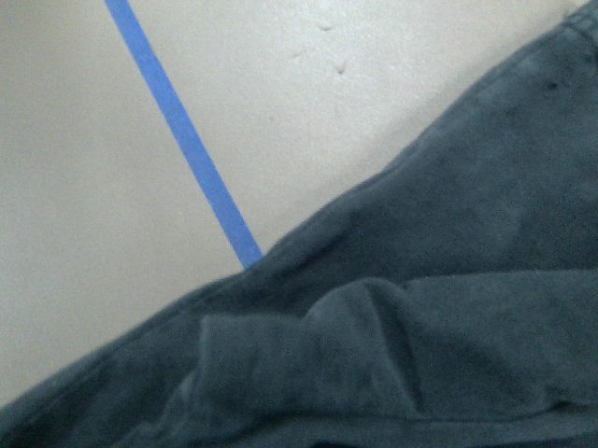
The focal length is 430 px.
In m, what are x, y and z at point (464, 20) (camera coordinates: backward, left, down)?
(-0.187, -0.071, -0.088)

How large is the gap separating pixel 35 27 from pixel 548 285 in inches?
9.87

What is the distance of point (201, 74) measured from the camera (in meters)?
0.195

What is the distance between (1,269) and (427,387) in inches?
7.30

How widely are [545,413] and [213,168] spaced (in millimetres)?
158

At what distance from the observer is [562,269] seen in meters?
0.166

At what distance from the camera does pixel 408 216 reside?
0.559 feet

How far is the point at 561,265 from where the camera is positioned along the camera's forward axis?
0.545 ft

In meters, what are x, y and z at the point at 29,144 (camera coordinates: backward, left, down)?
(-0.197, 0.124, -0.036)

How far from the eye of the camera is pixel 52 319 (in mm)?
185

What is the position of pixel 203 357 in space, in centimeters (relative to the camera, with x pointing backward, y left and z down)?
(-15.9, 3.6, 5.0)

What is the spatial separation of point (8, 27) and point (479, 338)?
25.0cm

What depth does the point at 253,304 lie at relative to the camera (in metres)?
0.172

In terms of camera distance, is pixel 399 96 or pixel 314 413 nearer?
pixel 314 413

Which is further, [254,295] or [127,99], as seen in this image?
[127,99]

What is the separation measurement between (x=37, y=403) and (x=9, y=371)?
3.1 cm

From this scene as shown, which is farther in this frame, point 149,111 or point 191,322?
point 149,111

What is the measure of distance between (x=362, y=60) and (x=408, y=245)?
84mm

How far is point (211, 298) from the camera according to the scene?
6.80 inches

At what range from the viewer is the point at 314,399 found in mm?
157

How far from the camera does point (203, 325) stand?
6.56 inches
